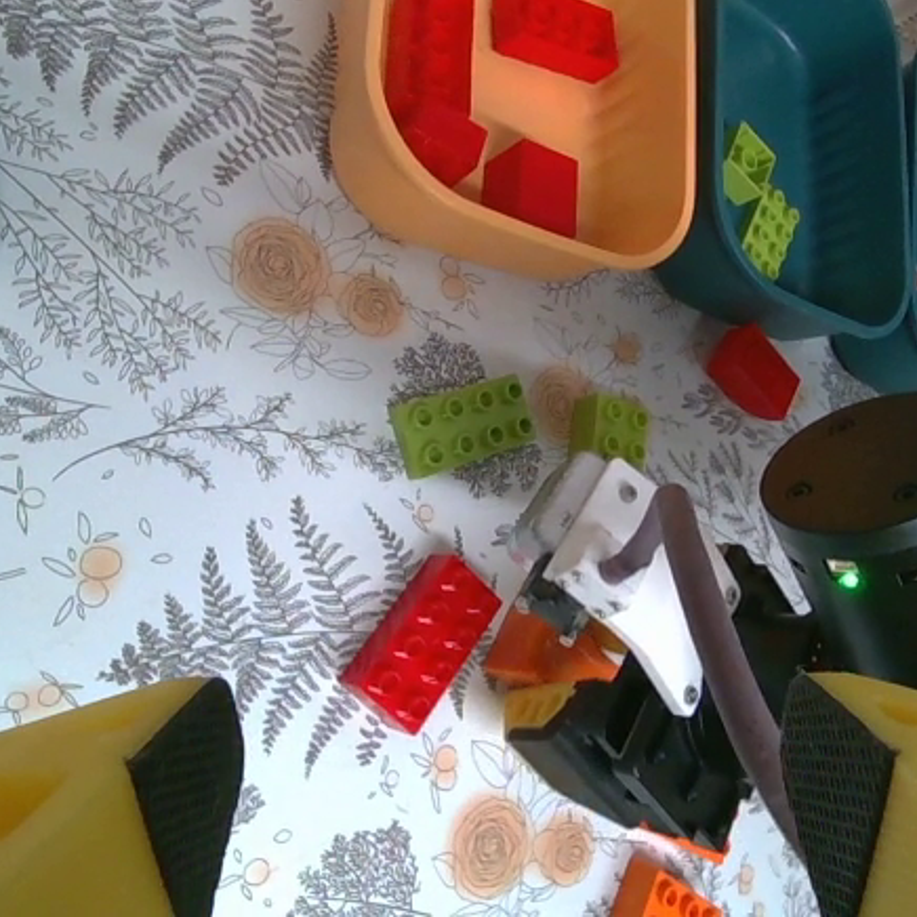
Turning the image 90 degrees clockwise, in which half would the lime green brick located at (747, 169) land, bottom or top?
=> Bottom
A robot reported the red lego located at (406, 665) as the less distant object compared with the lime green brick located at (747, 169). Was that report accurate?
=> Yes
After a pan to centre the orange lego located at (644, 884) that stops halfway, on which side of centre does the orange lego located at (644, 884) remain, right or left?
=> Right
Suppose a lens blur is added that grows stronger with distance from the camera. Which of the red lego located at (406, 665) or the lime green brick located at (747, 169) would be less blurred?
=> The red lego
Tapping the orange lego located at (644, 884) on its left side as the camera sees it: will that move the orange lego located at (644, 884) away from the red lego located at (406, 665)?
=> Yes
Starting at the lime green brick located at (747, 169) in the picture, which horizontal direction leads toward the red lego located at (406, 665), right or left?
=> Left
